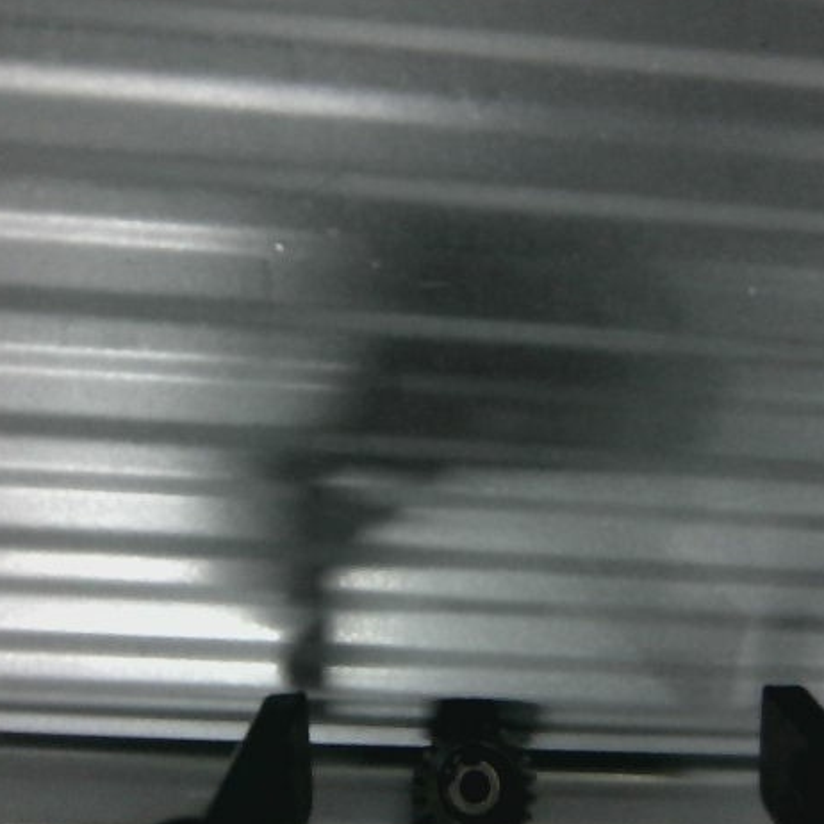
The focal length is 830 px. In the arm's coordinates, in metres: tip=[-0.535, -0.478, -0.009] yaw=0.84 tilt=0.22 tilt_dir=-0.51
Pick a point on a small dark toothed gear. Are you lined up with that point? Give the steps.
Small dark toothed gear: at (471, 776)
Spot straight below the gripper: (530, 717)
Offset right in the image ≈ -0.012 m
Offset up in the image ≈ -0.001 m
Image right, in the arm's axes = (cos(yaw), sin(yaw)) = (cos(0.84), sin(0.84)) = (0.667, 0.745)
Image up, in the arm's axes = (-sin(yaw), cos(yaw)) = (-0.745, 0.667)
Move = offset right × image right + offset up × image up = -0.012 × (0.667, 0.745) + (-0.001) × (-0.745, 0.667) = (-0.007, -0.010) m
Goal = tip + move = (-0.535, -0.478) + (-0.007, -0.010) = (-0.542, -0.488) m
Length of the move = √((-0.007)² + (-0.010)²) = 0.012 m
Lined up (within 0.02 m)? 0.012 < 0.02, so yes
